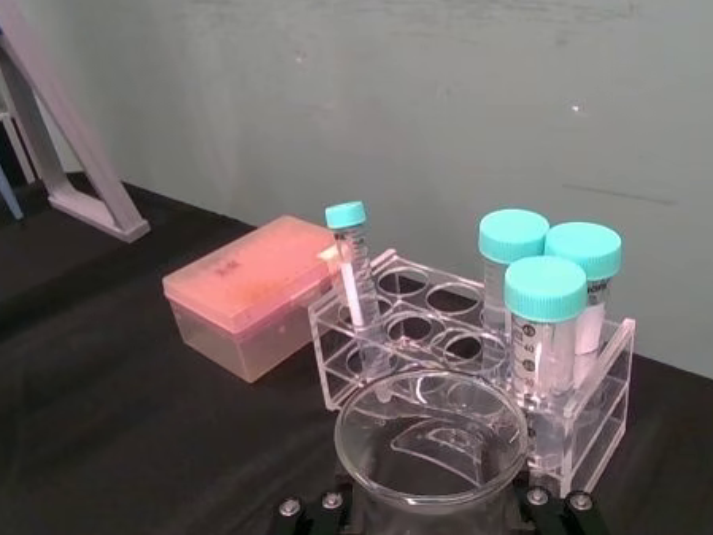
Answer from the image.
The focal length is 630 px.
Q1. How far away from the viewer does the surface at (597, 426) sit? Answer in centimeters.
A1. 29.9 centimeters

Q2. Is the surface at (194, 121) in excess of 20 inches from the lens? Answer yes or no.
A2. Yes

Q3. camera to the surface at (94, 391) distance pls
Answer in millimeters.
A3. 430 millimeters

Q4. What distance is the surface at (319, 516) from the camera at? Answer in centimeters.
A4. 13.3 centimeters

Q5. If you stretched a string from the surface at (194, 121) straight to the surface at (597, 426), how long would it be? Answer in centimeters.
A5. 96.6 centimeters

